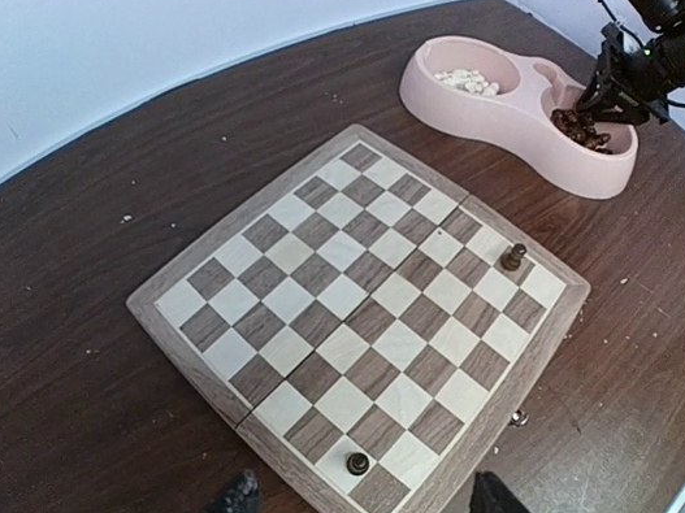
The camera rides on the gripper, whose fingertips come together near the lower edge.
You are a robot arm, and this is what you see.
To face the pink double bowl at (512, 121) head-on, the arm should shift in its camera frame up.
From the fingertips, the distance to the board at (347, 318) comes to 23.7 centimeters.
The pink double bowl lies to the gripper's right.
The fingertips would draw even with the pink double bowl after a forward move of 41.4 centimeters.
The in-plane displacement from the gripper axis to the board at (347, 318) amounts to 1.4 centimeters to the left and 8.4 centimeters down.
